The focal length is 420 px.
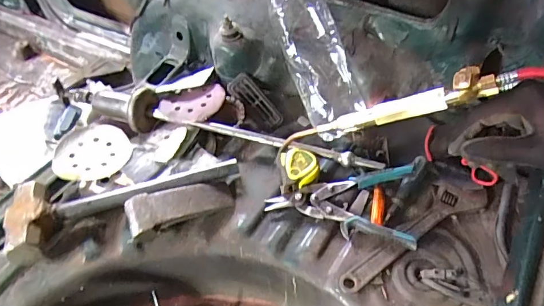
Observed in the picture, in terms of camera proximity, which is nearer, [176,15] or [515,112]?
[515,112]

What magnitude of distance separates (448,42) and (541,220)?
415 millimetres

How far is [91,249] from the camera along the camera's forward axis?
2.104 feet

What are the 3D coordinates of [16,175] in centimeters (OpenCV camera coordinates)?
(-65.4, 5.8, 112.9)

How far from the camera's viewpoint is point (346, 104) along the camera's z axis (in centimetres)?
71.6

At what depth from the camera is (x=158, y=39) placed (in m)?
1.03

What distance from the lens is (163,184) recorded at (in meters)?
0.67

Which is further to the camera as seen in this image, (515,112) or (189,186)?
(189,186)

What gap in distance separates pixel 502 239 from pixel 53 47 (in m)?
1.68

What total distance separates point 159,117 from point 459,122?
51.5cm

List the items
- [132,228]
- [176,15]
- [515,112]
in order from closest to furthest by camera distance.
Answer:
[515,112]
[132,228]
[176,15]

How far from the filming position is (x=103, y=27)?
148.2 cm

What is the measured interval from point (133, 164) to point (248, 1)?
358 mm

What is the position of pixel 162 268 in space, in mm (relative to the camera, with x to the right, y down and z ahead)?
(-171, 181, 664)

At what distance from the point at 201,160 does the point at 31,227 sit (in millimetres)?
262

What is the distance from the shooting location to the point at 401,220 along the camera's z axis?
2.091 feet

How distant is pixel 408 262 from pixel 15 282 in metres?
0.56

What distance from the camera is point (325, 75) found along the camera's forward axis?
736mm

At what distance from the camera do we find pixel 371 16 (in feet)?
2.47

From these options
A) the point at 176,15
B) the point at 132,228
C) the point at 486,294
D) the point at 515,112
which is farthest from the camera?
the point at 176,15

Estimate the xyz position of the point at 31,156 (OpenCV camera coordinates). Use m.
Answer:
(-0.634, 0.010, 1.162)

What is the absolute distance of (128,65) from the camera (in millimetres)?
1423

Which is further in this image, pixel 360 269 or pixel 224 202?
pixel 224 202
